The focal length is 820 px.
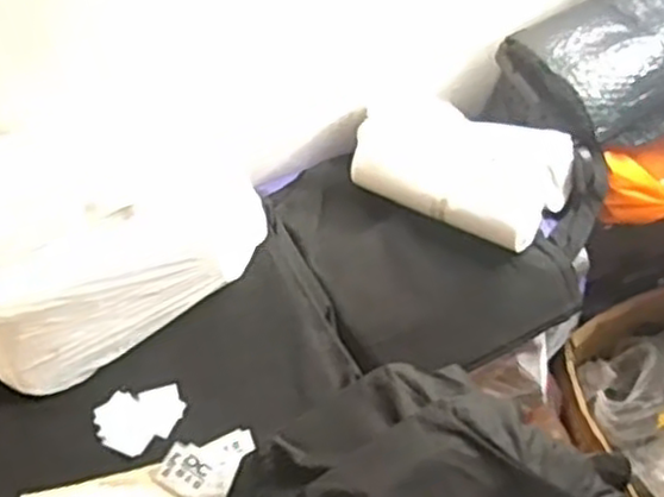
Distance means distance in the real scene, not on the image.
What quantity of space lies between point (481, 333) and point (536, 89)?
1.197ft

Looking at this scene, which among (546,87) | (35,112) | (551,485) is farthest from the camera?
(546,87)

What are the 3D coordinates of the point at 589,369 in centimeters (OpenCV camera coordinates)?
(40.5, 18.9, 130.3)

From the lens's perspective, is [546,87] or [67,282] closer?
[67,282]

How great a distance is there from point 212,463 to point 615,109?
0.693 meters

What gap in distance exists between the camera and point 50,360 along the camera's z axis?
86.8 cm

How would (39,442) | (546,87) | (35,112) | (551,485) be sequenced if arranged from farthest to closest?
(546,87) → (35,112) → (39,442) → (551,485)

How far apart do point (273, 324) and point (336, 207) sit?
22.6 centimetres

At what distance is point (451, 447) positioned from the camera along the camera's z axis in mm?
779

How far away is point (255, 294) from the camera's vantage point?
3.094 feet

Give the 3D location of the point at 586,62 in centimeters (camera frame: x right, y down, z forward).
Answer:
(34.2, -25.1, 109.4)

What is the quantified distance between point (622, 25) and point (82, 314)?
0.817m

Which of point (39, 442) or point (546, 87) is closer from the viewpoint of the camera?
point (39, 442)

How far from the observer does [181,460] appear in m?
0.832

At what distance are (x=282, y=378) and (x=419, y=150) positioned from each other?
1.346 ft

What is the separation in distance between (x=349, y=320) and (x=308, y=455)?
0.274 m

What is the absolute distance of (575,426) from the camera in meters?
1.247

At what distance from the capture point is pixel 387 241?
1084 mm

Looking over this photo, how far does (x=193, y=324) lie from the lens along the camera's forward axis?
3.028 ft

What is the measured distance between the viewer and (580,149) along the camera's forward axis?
3.609 ft

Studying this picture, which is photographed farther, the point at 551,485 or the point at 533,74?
the point at 533,74

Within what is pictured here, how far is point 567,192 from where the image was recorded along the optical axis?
1100 mm

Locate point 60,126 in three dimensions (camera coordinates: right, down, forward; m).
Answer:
(-0.357, -0.160, 1.071)
